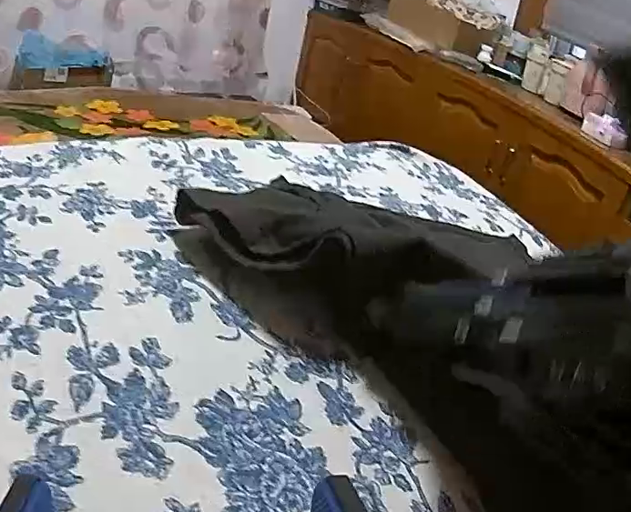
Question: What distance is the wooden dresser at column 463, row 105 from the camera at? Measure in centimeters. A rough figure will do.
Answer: It's 165 centimetres away.

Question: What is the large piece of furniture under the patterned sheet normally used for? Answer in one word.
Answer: Sleeping

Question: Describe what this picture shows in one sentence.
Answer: A dark garment lies on a bed with a white and blue floral cover, with wooden cabinets and a patterned curtain in the background.

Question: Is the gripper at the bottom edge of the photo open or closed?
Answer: The gripper is open.

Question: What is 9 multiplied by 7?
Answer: Sixty-three

